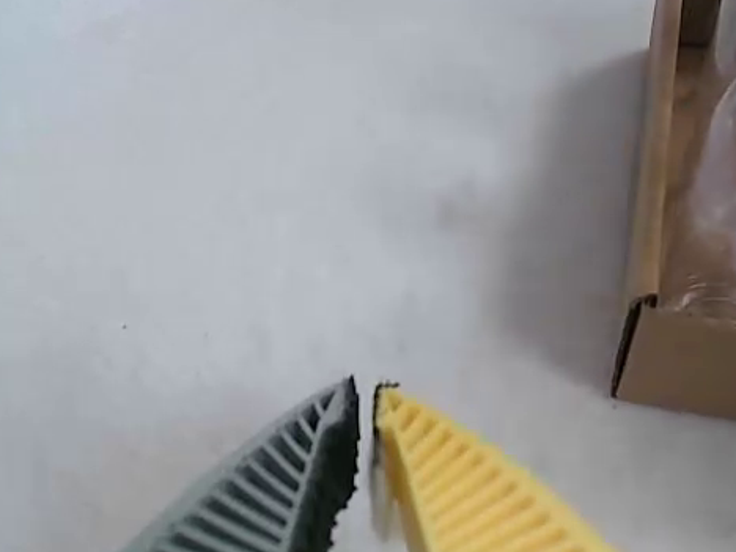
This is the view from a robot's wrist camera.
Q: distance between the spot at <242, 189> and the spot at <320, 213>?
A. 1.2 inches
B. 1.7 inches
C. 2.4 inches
A

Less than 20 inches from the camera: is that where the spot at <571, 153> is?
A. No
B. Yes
B

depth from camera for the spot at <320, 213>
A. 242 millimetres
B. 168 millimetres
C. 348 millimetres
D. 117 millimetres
A

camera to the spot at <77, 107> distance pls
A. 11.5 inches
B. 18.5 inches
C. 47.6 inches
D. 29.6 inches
A

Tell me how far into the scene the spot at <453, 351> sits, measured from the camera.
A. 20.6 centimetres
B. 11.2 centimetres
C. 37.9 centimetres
A

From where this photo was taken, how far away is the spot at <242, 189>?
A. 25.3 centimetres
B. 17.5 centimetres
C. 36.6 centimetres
A

